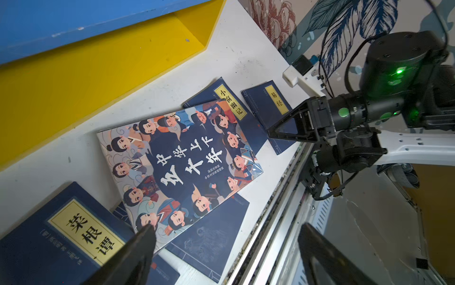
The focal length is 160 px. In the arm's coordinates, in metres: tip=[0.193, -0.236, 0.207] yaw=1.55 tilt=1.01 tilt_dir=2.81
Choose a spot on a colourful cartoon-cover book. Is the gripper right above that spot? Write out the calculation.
Colourful cartoon-cover book: at (180, 157)
Spot straight below the gripper: (174, 228)
Offset right in the picture ≈ -0.002 m
Offset up in the picture ≈ 0.098 m
Picture right, in the arm's axes = (cos(yaw), sin(yaw)) = (cos(1.55), sin(1.55)) = (0.021, 1.000)
Picture up, in the arm's axes = (-sin(yaw), cos(yaw)) = (-1.000, 0.021)
Move = offset right · picture right + offset up · picture up = -0.002 · (0.021, 1.000) + 0.098 · (-1.000, 0.021) = (-0.098, 0.000) m
Goal = tip + move = (0.193, -0.236) + (-0.098, 0.000) = (0.095, -0.236) m
Length of the move = √((-0.098)² + 0.000²) = 0.098 m
Lined up (within 0.02 m)? 0.098 ≥ 0.02, so no
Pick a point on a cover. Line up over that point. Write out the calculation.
Cover: at (62, 244)
Spot straight below the gripper: (174, 228)
Offset right in the picture ≈ -0.122 m
Offset up in the picture ≈ -0.014 m
Picture right, in the arm's axes = (cos(yaw), sin(yaw)) = (cos(1.55), sin(1.55)) = (0.021, 1.000)
Picture up, in the arm's axes = (-sin(yaw), cos(yaw)) = (-1.000, 0.021)
Move = offset right · picture right + offset up · picture up = -0.122 · (0.021, 1.000) + (-0.014) · (-1.000, 0.021) = (0.011, -0.122) m
Goal = tip + move = (0.193, -0.236) + (0.011, -0.122) = (0.204, -0.358) m
Length of the move = √(0.011² + (-0.122)²) = 0.122 m
Lined up before moving (within 0.02 m)? 0.122 ≥ 0.02, so no
